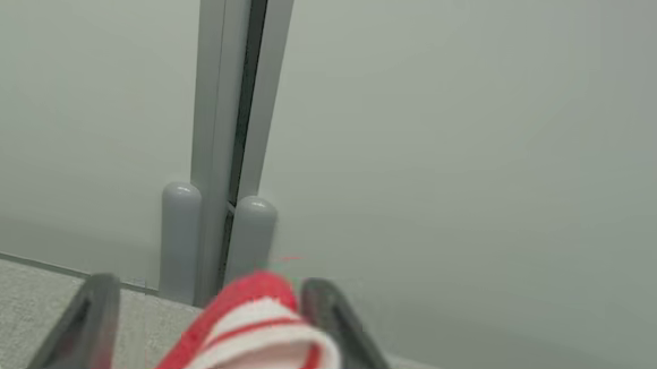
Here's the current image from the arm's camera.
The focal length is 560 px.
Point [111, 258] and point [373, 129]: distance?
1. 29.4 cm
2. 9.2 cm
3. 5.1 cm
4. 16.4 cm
1
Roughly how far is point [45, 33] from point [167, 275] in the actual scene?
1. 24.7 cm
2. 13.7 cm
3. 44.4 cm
1
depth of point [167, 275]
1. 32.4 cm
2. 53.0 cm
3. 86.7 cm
2
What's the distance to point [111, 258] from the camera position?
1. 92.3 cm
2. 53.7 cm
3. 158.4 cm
2
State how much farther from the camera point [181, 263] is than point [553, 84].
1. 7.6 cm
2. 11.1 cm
2
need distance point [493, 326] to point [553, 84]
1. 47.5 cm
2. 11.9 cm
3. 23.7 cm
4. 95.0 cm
3
